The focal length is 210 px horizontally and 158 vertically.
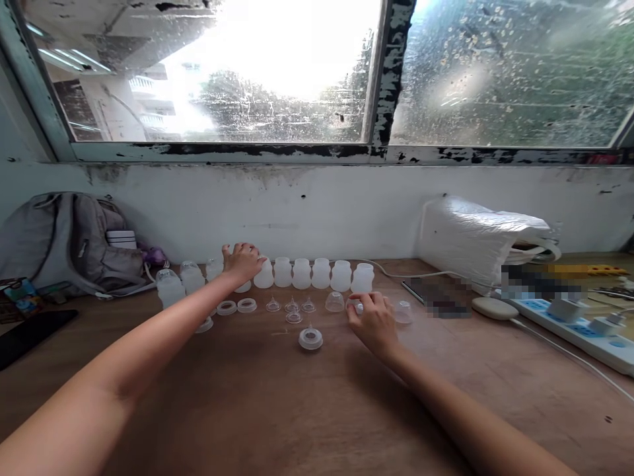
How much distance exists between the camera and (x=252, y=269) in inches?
16.31

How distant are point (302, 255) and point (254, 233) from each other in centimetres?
20.4

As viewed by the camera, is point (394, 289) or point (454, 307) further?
point (394, 289)

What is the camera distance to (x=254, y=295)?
1.686 ft

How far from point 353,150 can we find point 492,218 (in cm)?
43.7

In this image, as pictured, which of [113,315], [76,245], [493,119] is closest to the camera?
[113,315]

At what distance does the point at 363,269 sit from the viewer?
0.526 m

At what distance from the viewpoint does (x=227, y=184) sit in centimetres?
59.2

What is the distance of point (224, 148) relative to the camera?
1.904 feet

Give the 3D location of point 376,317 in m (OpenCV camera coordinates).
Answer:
(0.094, 0.168, 0.345)

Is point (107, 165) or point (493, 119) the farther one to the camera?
point (493, 119)

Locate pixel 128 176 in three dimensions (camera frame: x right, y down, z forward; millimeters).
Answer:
(-533, -228, 544)

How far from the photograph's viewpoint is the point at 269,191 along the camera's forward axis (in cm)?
62.5

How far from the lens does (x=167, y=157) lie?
0.575 metres

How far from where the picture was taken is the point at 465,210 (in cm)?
62.4

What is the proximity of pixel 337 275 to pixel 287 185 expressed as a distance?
0.375 meters

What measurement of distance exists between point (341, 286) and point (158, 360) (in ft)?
1.386

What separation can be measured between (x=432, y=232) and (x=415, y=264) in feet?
0.530

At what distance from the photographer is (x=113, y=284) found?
20.67 inches

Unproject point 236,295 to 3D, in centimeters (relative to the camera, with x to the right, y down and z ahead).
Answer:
(-20.0, 18.9, 50.1)

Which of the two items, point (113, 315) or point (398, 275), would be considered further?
point (398, 275)

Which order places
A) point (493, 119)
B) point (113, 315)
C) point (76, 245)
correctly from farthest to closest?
point (493, 119) → point (76, 245) → point (113, 315)

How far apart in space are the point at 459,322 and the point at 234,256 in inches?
19.85
